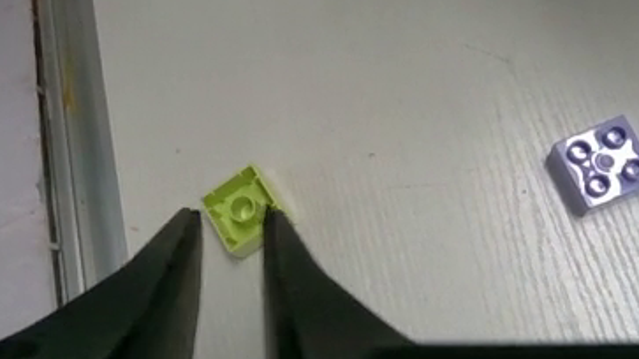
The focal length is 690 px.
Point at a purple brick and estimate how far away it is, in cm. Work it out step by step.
Pixel: (599, 166)
Edges: (587, 131), (616, 199)
Size in pixels = √((616 − 587)² + (199 − 131)²) = 74 px
True size ≈ 3.1 cm
Distance = focal length × true size ÷ size in pixels = 690 × 3.1 ÷ 74 = 28.9 cm
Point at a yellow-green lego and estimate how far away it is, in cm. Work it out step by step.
Pixel: (235, 208)
Edges: (216, 232), (274, 192)
Size in pixels = √((274 − 216)² + (232 − 192)²) = 70 px
True size ≈ 3.4 cm
Distance = focal length × true size ÷ size in pixels = 690 × 3.4 ÷ 70 = 33.5 cm
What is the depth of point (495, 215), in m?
0.314
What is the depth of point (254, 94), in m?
0.364
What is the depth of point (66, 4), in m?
0.417
